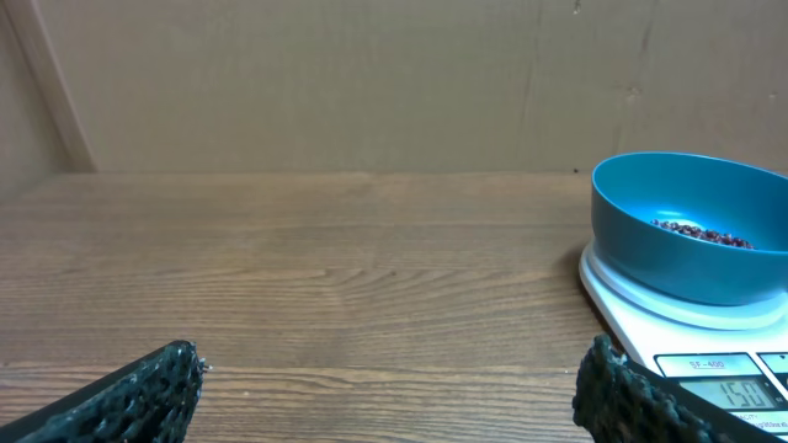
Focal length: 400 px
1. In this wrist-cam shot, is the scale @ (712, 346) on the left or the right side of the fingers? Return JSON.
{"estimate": "right"}
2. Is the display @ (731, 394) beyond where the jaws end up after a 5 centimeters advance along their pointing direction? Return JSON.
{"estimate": true}
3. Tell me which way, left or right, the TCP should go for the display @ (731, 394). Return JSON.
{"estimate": "right"}
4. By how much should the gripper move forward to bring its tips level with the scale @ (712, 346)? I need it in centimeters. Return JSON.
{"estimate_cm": 14.8}
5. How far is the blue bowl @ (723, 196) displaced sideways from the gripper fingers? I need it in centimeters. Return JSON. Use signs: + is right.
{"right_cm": 30.7}
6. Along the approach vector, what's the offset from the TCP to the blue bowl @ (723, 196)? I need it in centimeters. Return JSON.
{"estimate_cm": 27.4}
